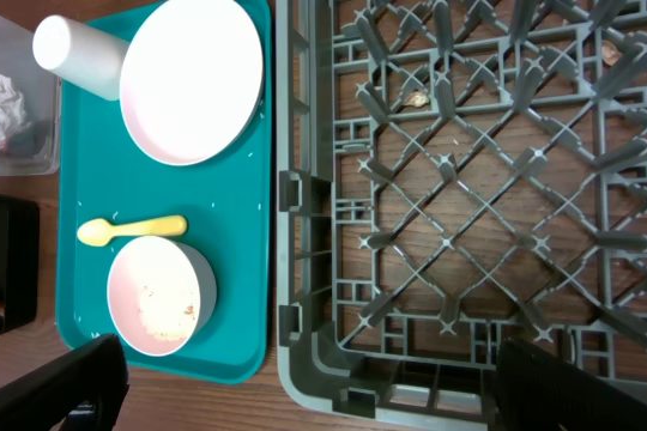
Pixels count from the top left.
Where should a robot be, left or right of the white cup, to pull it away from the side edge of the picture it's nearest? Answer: right
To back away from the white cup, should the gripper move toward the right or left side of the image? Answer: right
